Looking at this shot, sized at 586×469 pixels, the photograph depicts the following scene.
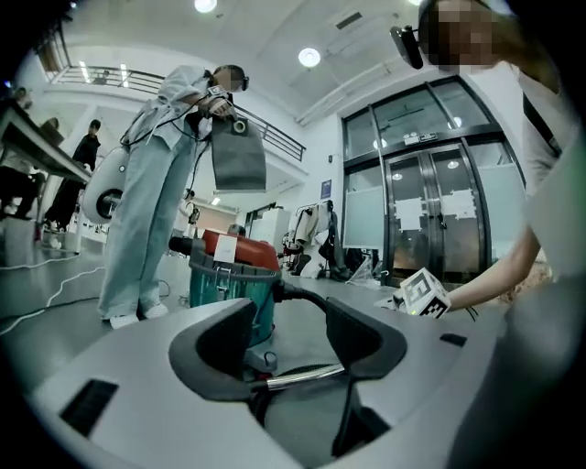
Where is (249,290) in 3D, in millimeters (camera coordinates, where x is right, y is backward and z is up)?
(-121, -374, -170)

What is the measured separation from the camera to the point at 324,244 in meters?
2.549

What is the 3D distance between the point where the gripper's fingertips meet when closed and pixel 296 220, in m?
3.124

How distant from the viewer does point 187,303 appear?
718 millimetres

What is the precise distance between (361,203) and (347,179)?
0.839m

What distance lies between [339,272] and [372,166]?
2490 millimetres

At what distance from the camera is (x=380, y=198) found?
2509mm

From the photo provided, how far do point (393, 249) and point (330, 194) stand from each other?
1759 mm

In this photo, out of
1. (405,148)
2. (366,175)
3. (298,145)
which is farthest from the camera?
(298,145)

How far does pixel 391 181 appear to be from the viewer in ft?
7.582

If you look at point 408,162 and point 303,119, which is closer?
point 408,162

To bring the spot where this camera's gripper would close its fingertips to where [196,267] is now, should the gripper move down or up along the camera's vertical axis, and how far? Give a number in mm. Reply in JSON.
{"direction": "down", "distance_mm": 52}

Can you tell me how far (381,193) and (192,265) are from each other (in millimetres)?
3154

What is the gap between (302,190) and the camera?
3878mm

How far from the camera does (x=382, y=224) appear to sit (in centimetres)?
242.7

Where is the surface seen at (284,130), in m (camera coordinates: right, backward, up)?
(-0.215, -3.696, 3.121)

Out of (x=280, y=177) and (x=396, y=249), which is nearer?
(x=396, y=249)

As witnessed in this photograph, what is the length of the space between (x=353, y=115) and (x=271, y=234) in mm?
4413

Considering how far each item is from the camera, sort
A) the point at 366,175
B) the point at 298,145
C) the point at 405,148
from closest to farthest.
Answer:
the point at 405,148 → the point at 366,175 → the point at 298,145

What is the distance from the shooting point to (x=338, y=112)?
331.0 centimetres

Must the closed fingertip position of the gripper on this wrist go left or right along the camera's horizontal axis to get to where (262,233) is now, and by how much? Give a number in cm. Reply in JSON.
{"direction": "left", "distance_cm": 91.0}

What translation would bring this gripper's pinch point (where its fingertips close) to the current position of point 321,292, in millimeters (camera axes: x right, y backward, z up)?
(346, -1409, -651)

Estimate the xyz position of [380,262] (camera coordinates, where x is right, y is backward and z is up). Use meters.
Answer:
(1.678, -2.326, -0.570)

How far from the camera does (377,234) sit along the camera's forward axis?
2467 mm

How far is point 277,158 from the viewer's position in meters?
3.267

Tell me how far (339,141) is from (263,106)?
2488 millimetres

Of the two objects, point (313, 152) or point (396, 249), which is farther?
point (313, 152)
